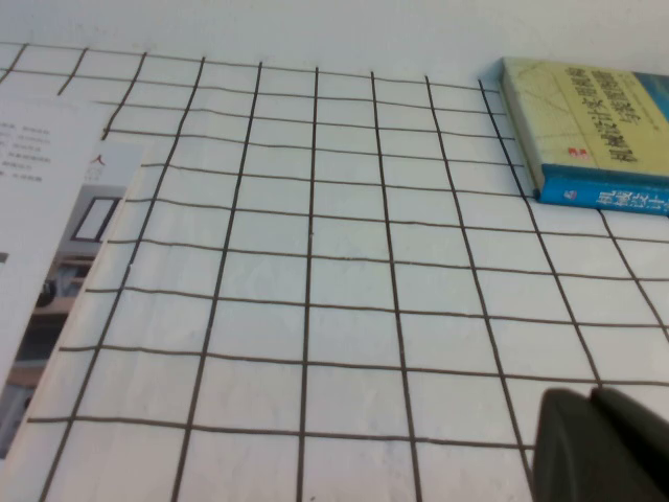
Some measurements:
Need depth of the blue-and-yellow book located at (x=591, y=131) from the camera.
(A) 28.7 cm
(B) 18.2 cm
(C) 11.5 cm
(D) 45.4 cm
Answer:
D
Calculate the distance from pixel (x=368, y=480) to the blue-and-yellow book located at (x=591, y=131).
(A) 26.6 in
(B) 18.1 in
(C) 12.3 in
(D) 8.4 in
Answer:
C
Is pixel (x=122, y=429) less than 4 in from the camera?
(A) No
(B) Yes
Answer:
A
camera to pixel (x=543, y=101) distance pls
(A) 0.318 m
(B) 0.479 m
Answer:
B
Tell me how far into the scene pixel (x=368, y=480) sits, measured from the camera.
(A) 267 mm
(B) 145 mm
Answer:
A
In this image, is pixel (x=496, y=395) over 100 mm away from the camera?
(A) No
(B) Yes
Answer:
B
